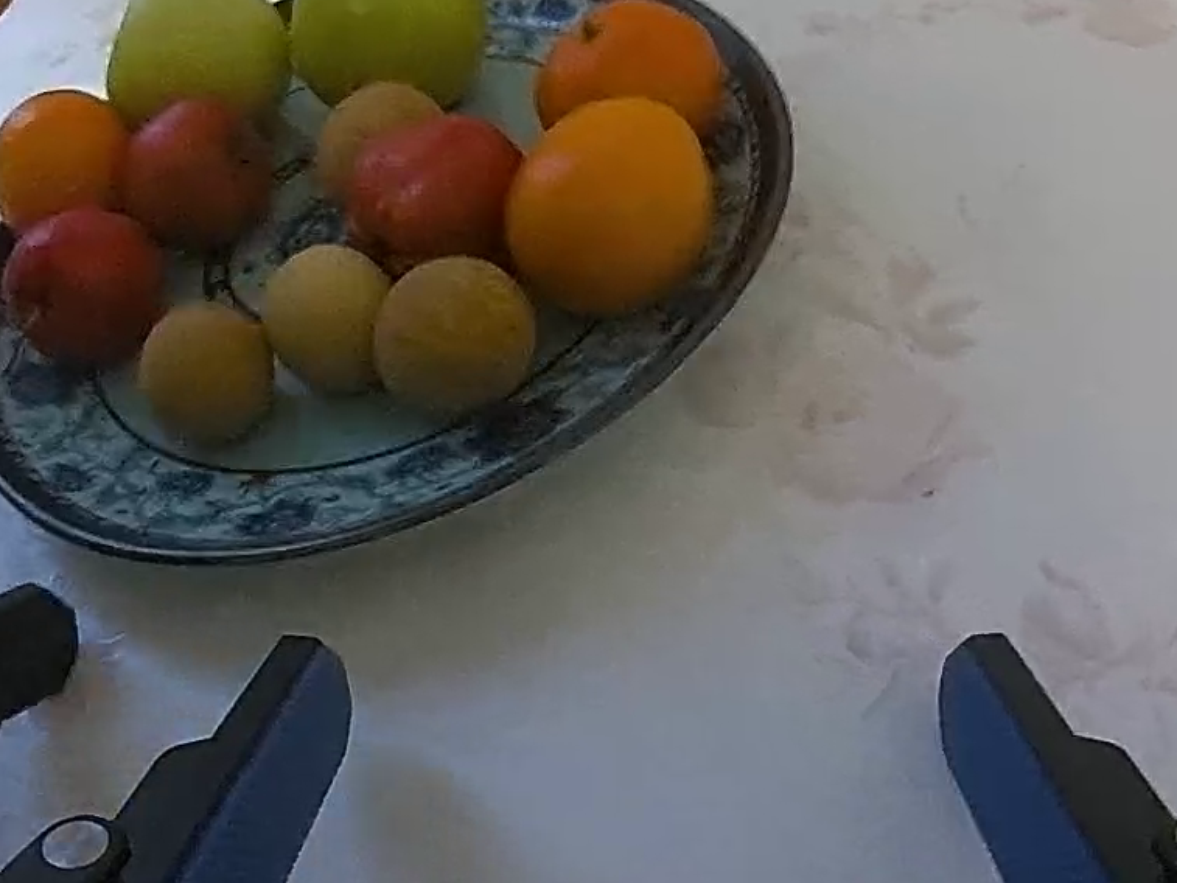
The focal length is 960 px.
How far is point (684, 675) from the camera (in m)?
0.128
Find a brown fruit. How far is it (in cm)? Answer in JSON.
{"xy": [453, 336], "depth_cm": 13.9}
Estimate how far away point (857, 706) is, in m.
0.122
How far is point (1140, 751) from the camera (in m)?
0.111
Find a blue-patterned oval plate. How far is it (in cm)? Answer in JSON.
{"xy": [81, 454], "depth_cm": 15.0}
